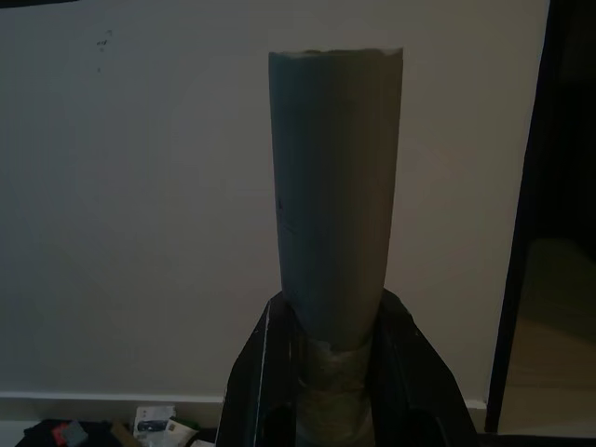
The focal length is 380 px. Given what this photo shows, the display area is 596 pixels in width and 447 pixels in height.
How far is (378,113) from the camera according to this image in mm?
61

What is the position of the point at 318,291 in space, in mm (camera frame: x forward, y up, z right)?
(74, -14, 5)

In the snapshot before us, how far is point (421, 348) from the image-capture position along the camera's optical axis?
7.3 cm

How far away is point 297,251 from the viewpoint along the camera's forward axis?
0.073 m

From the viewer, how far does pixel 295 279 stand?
76 mm

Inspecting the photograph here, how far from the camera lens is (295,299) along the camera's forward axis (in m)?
0.079

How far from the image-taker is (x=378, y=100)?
0.060m

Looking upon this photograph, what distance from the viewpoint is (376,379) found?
79 mm

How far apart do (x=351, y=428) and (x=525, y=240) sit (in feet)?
2.385

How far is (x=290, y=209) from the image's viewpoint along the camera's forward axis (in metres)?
0.070

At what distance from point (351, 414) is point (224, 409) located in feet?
0.117

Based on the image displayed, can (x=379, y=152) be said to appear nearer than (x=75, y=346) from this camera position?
Yes

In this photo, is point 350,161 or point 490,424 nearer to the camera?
point 350,161

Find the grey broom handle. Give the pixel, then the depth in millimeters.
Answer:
[335,213], 65 millimeters

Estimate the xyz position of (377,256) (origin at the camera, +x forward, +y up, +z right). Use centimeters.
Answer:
(7.2, -0.7, 1.6)

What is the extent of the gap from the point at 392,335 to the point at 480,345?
82.3cm

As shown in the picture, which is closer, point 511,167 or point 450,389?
point 450,389

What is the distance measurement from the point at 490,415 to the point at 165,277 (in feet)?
2.494
